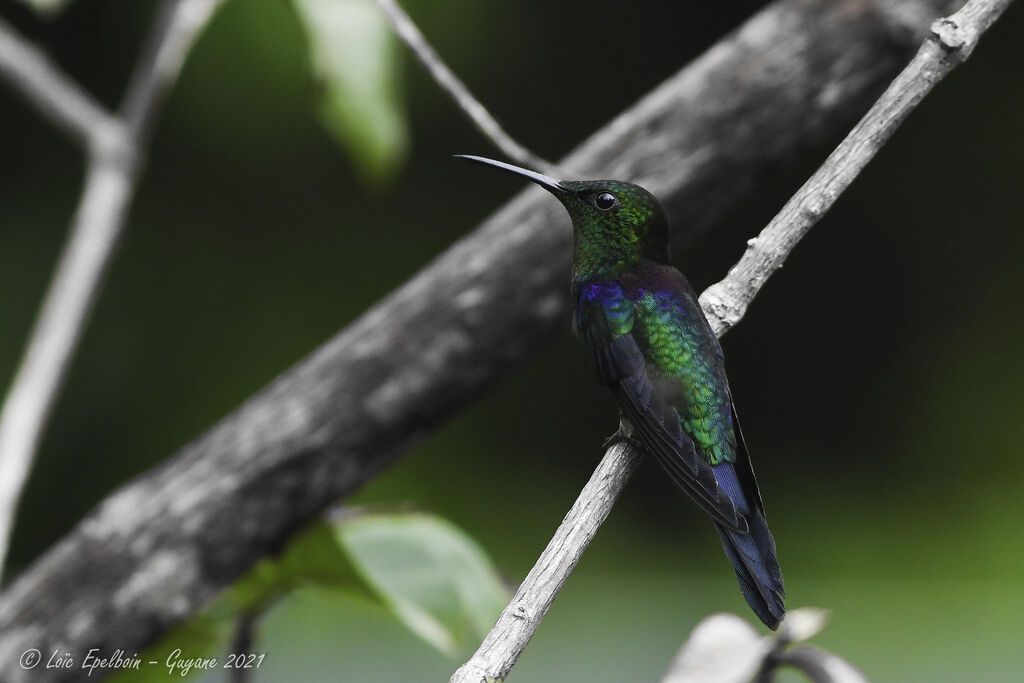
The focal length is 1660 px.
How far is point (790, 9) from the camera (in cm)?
37.0
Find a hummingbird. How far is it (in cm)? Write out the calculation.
Location: (663, 368)
Edge pixels: (577, 183), (777, 626)
Apparent span = √((777 - 577)² + (626 - 183)²) = 486 px
Actual span ≈ 7.5 cm
Depth = focal length · actual span / apparent span = 1660 · 7.5 / 486 = 25.6 cm
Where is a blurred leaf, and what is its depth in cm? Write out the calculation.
Location: (427, 574)
Edge pixels: (351, 517), (491, 624)
Apparent span = √((491 - 351)² + (624 - 517)²) = 176 px
Actual span ≈ 3.8 cm
Depth = focal length · actual span / apparent span = 1660 · 3.8 / 176 = 35.8 cm
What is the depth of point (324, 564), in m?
0.341
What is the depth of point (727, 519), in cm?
22.8
